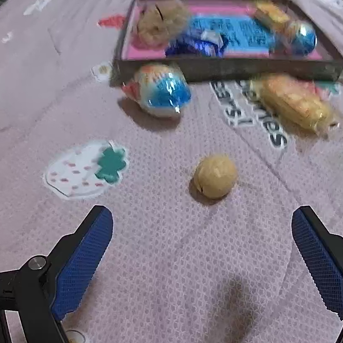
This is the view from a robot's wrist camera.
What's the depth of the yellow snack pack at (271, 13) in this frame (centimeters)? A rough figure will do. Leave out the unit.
39
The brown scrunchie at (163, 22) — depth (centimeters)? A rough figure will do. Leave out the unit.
33
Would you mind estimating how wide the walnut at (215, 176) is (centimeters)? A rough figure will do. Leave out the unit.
3
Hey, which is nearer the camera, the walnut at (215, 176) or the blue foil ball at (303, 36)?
walnut
